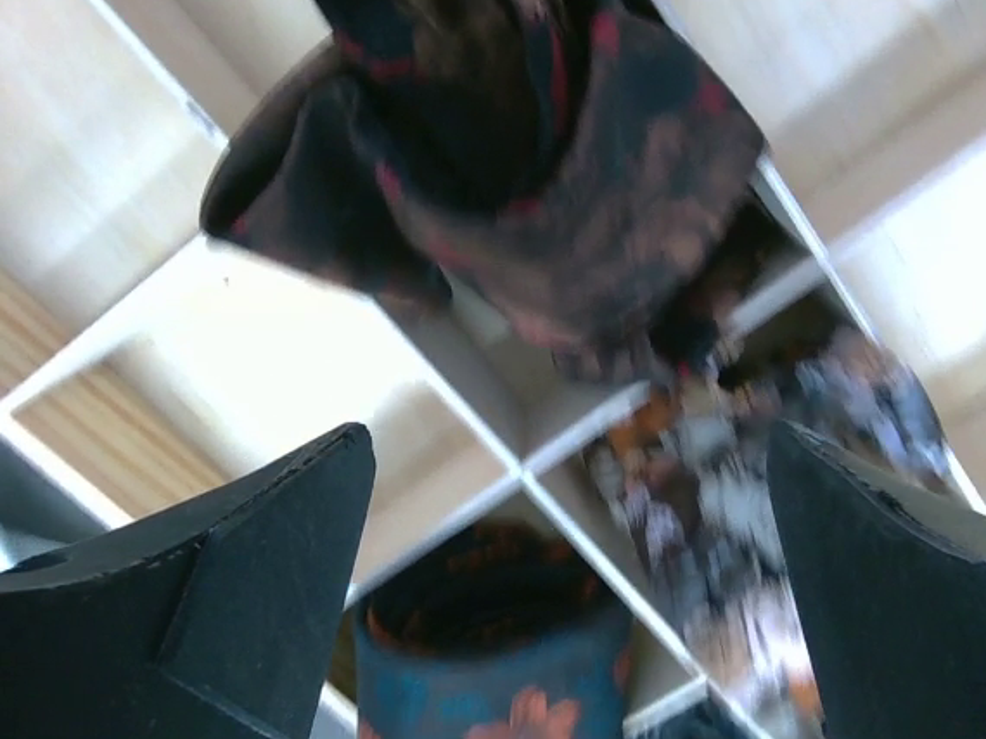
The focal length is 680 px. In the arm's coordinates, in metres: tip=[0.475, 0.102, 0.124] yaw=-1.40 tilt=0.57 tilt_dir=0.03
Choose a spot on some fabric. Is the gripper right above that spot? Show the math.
Fabric: at (493, 649)
Going straight down, the gripper lands at: (553, 367)
Gap right in the picture ≈ -0.021 m
Gap up in the picture ≈ -0.096 m
Picture right, in the arm's axes = (cos(yaw), sin(yaw)) = (cos(-1.40), sin(-1.40)) = (0.170, -0.985)
Picture up, in the arm's axes = (-sin(yaw), cos(yaw)) = (0.985, 0.170)
Move = gap right × picture right + gap up × picture up = -0.021 × (0.170, -0.985) + (-0.096) × (0.985, 0.170) = (-0.098, 0.004) m
Goal = tip + move = (0.475, 0.102) + (-0.098, 0.004) = (0.377, 0.106) m
Length of the move = √((-0.098)² + 0.004²) = 0.098 m
Lined up (within 0.02 m)? 0.098 ≥ 0.02, so no
